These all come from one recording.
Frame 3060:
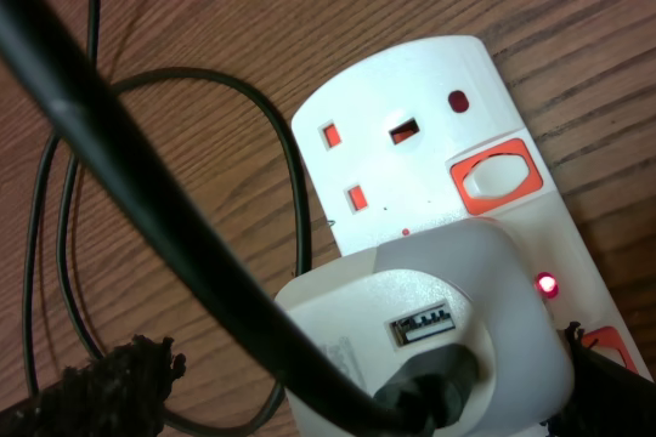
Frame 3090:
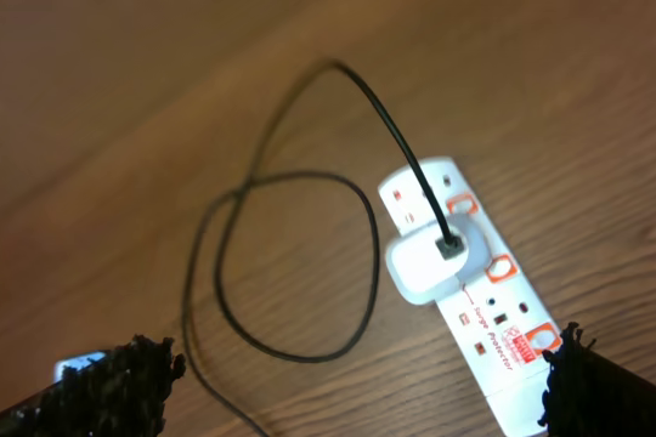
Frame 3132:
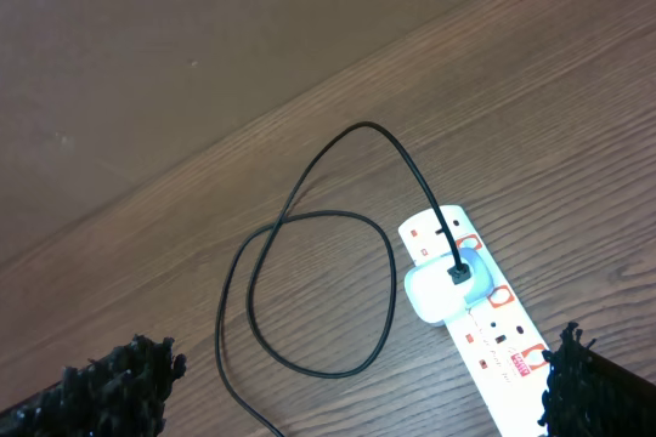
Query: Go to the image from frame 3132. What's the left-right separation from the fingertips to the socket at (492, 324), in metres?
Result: Looks like 0.108 metres right.
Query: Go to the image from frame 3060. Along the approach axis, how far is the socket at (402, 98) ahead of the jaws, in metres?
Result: Around 0.049 metres to go.
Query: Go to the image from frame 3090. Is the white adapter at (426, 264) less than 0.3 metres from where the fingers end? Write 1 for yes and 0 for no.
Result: 1
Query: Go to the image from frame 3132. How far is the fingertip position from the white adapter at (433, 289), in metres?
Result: Looks like 0.241 metres.
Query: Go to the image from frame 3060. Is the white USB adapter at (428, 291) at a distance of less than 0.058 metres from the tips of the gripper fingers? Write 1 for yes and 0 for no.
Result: 1
